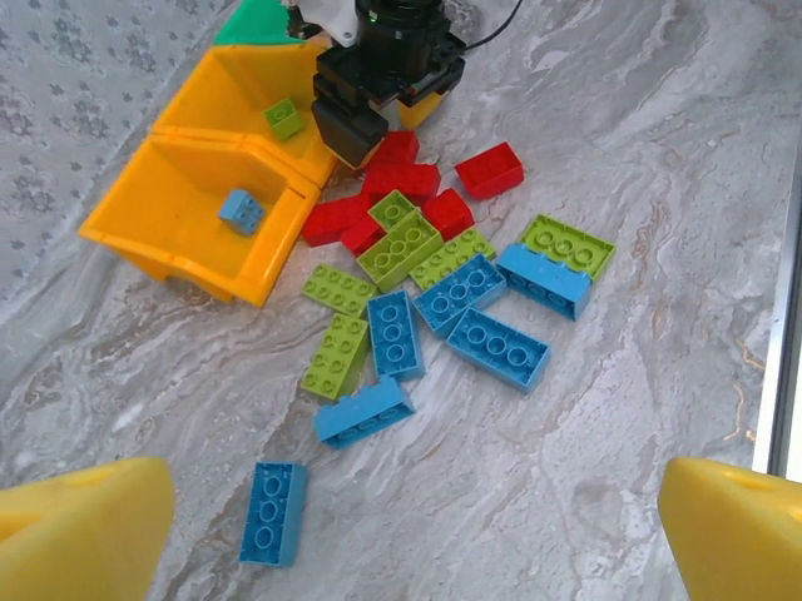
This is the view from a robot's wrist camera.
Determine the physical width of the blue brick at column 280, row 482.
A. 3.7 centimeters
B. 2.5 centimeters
A. 3.7 centimeters
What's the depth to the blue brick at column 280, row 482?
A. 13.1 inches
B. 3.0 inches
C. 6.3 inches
A. 13.1 inches
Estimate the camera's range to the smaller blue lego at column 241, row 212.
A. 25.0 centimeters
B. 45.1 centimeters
B. 45.1 centimeters
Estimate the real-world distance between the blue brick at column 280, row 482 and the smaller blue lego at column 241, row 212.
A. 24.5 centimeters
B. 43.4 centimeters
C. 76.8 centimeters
A. 24.5 centimeters
